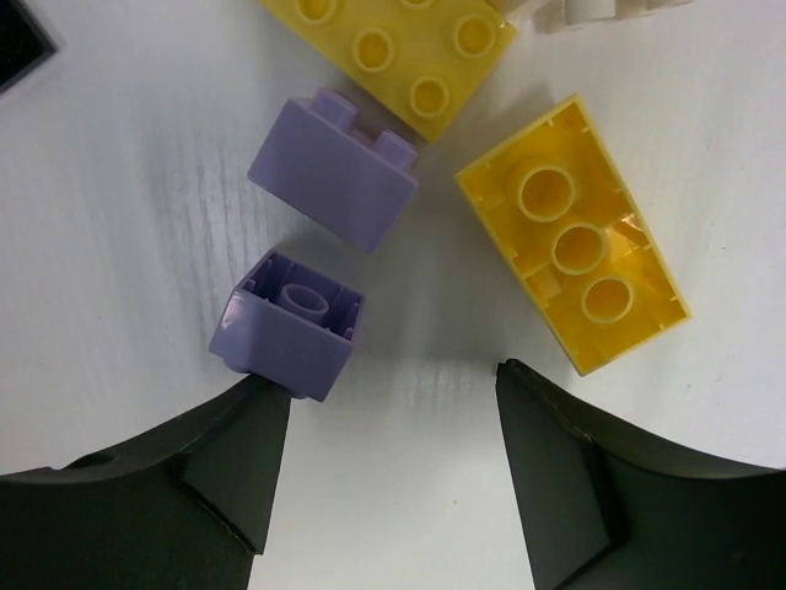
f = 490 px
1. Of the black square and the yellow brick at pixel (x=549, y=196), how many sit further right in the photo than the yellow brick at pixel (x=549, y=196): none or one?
none
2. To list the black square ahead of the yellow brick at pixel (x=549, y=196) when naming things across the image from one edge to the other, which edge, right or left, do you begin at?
left
